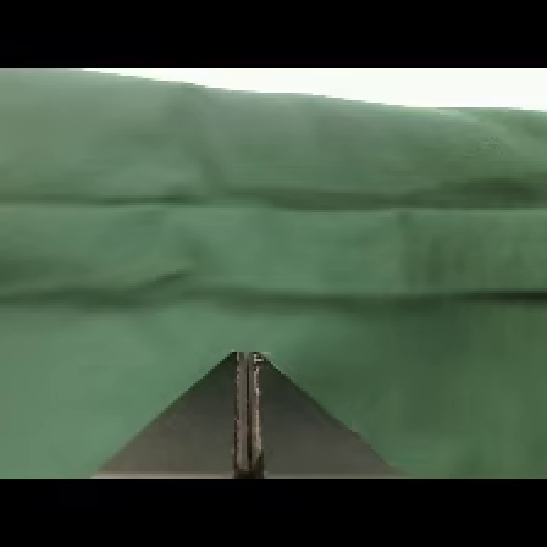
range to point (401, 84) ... 313 mm
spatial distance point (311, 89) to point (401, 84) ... 63 mm
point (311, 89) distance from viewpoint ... 280 mm
